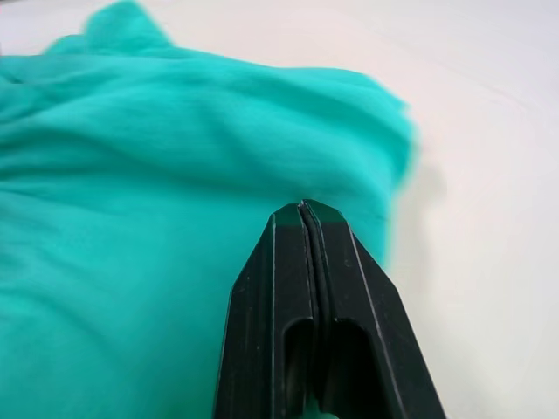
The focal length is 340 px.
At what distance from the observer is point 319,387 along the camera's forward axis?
63 mm

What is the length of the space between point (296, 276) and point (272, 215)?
0.074 feet

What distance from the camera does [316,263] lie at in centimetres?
6.6

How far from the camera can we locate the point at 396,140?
0.115m

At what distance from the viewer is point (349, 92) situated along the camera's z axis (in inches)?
4.38

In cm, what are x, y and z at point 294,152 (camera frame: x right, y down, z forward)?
(0.4, -1.6, 10.1)

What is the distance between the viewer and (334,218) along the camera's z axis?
7.7 centimetres

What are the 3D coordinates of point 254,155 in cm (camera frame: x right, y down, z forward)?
(-0.7, -1.5, 10.0)

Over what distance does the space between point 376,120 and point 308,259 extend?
0.065m

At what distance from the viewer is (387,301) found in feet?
0.199

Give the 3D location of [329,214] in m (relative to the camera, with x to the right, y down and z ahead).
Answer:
(0.012, 0.002, 0.081)

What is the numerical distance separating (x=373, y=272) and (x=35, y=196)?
123 mm

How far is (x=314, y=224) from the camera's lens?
2.95 inches

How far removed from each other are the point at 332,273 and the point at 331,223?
0.014m

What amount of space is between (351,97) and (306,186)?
3.6 centimetres

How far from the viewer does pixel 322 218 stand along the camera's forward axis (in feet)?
0.251

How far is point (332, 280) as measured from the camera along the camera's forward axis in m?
0.062
